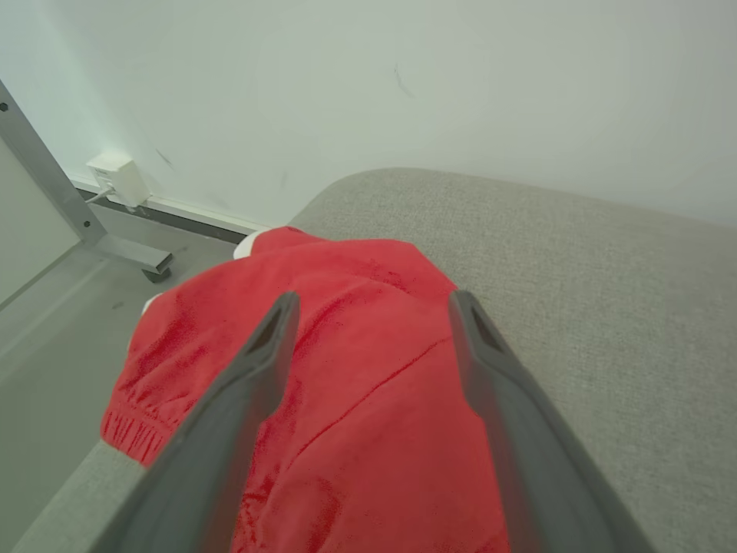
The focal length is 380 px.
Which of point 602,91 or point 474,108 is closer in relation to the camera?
point 602,91

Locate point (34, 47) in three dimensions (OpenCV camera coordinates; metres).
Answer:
(-0.548, -0.378, 0.595)

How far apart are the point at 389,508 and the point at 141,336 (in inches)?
5.80

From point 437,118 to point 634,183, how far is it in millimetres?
222

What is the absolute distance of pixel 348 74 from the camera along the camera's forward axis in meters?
0.43

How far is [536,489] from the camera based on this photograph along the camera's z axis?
0.06m

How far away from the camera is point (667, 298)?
0.22 m

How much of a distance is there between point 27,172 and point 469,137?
2.221ft

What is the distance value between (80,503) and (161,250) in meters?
0.68

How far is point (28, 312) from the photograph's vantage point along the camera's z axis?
0.70 meters

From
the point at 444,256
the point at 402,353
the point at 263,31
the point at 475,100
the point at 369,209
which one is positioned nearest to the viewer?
the point at 402,353

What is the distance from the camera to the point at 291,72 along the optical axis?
46.0cm

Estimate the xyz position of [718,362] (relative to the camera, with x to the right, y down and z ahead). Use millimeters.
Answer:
(184, 45, 184)

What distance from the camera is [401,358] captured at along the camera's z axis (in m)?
0.16

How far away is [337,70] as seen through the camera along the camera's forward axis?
1.436 ft

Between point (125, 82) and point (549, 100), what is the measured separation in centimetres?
60.2

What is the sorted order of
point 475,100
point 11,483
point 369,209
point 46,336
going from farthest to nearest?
point 46,336
point 11,483
point 475,100
point 369,209

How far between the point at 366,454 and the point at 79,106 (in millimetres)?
806

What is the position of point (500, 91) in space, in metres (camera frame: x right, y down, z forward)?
(0.137, -0.192, 0.386)

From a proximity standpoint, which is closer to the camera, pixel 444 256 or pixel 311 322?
pixel 311 322

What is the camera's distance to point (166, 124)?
59.2 centimetres

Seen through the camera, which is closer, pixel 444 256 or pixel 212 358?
pixel 212 358

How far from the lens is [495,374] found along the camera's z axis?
77mm
